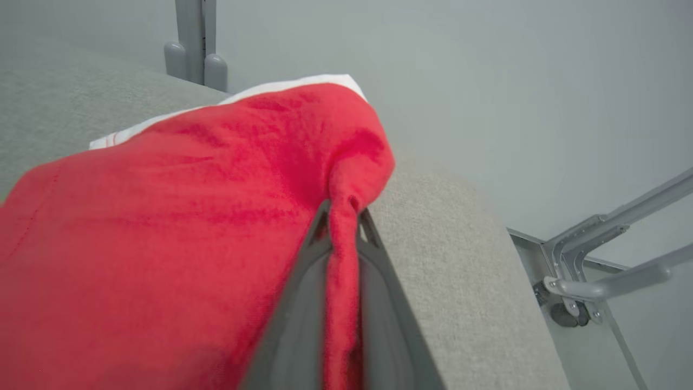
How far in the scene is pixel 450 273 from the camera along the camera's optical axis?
0.618ft

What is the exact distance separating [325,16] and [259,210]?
400mm

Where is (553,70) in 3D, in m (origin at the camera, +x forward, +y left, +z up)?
(0.438, -0.362, 0.209)

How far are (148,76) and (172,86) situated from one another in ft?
0.07

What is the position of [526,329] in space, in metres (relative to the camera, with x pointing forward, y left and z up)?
(0.184, -0.132, -0.099)

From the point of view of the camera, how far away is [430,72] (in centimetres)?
46.0

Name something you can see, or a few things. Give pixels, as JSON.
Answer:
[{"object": "garment", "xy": [341, 260]}]

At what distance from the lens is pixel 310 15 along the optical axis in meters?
0.41

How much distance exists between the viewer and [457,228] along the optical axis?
0.22 metres

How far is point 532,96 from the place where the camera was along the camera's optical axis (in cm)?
47.7

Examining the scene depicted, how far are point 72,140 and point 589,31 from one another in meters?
0.63

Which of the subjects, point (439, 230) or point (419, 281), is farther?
point (439, 230)

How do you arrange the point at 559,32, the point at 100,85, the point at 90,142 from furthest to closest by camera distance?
the point at 559,32 → the point at 100,85 → the point at 90,142

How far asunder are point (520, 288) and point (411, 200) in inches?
4.40

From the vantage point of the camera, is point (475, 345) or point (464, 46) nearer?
point (475, 345)

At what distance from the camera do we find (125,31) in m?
0.43

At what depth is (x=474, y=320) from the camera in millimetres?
171

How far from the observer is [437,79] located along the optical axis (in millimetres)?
468
